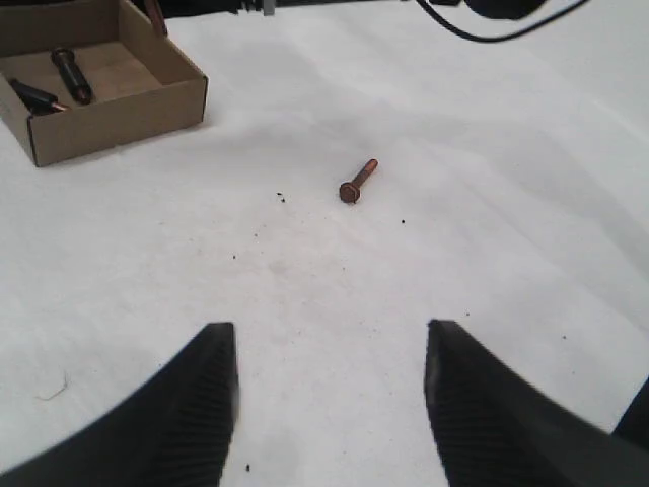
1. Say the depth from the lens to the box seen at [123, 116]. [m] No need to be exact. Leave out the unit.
0.41
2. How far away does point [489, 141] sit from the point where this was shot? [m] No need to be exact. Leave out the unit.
0.60
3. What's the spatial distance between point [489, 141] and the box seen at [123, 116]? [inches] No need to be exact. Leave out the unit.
16
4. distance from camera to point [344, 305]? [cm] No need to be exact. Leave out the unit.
38
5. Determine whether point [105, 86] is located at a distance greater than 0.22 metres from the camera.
Yep
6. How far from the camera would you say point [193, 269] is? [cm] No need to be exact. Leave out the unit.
37
